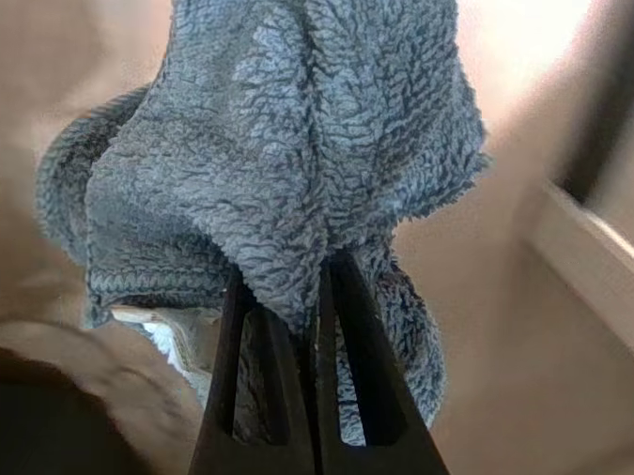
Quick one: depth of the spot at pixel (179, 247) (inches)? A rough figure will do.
5 inches.
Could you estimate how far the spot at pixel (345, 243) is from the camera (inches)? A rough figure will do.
5 inches.
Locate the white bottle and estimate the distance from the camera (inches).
No white bottle in view.
